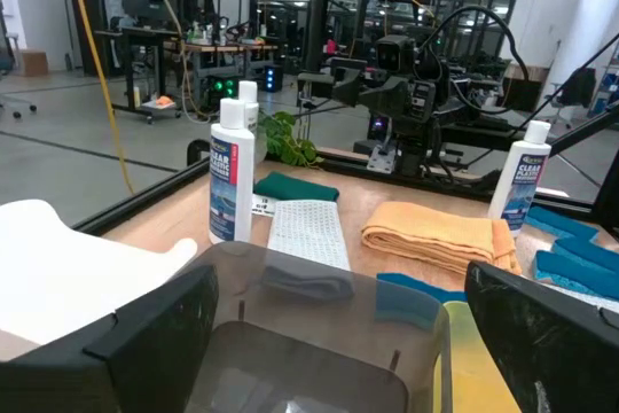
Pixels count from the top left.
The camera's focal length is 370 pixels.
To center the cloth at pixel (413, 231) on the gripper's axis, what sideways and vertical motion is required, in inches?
The gripper should go 5 inches right and 6 inches down.
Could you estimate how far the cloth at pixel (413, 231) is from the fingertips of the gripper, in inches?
The cloth at pixel (413, 231) is 16 inches away.
